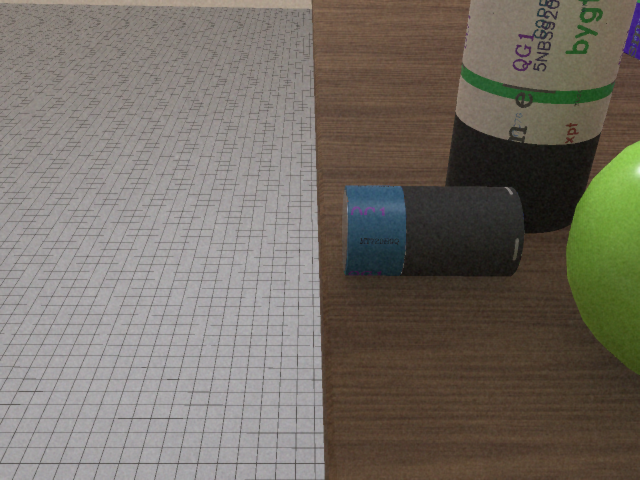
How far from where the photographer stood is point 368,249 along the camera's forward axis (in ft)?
0.72

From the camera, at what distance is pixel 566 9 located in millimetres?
221

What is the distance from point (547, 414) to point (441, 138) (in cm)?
19.8

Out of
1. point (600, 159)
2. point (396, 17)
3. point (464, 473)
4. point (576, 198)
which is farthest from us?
point (396, 17)

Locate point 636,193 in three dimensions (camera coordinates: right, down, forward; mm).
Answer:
(82, -12, 168)

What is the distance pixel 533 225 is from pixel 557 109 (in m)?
0.05

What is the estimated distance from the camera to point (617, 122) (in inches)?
14.87

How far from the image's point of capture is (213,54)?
357.4 centimetres

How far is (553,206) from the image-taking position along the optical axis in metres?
0.26

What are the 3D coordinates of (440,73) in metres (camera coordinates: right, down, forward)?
(0.084, -0.116, 0.449)

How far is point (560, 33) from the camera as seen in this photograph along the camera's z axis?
0.23m

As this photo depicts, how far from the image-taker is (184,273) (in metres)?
1.79

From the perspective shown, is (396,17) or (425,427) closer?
(425,427)

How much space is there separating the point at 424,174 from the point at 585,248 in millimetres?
140

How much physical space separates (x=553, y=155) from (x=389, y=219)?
0.255 ft

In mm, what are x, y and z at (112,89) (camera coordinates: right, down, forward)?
(-984, -714, 3056)

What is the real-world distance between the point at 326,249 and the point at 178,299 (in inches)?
58.88

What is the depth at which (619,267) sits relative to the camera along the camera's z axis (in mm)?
168

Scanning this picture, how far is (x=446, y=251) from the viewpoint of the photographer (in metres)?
0.22

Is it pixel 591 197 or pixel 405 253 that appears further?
pixel 405 253

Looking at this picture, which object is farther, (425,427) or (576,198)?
(576,198)

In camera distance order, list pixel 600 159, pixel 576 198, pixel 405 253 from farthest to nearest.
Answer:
pixel 600 159, pixel 576 198, pixel 405 253

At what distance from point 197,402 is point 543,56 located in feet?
4.20
